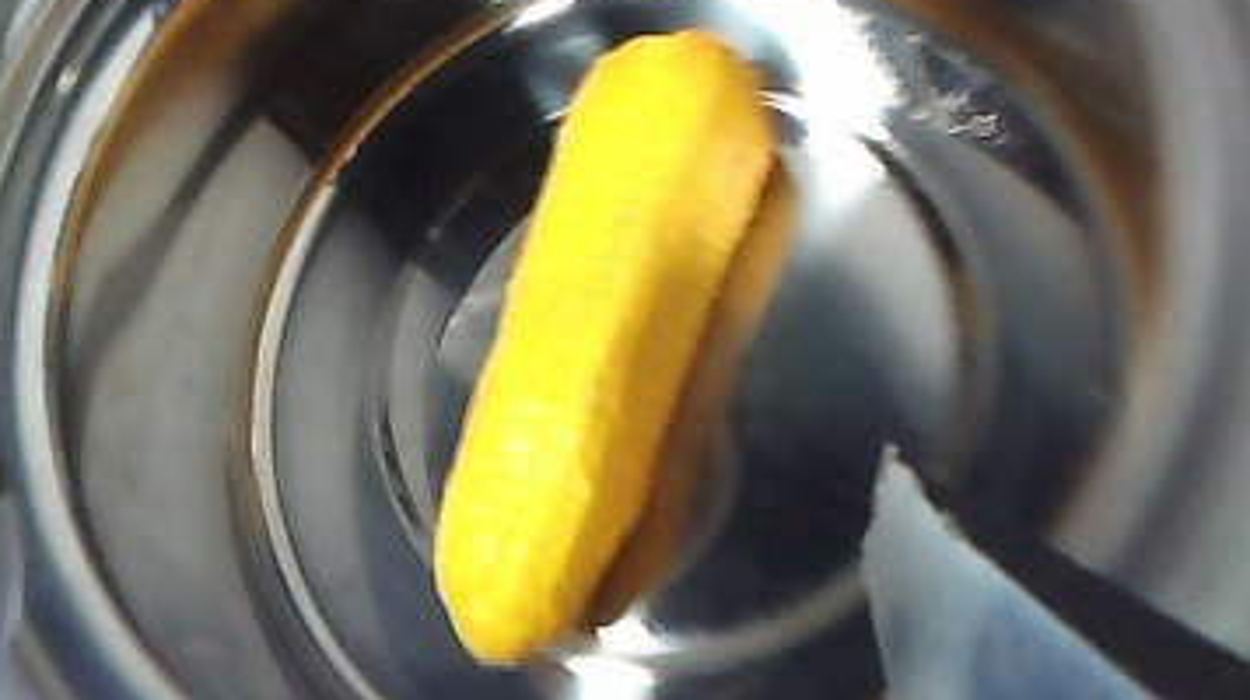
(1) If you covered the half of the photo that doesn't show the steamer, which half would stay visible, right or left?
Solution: Left
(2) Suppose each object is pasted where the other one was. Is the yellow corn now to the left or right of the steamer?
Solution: Left
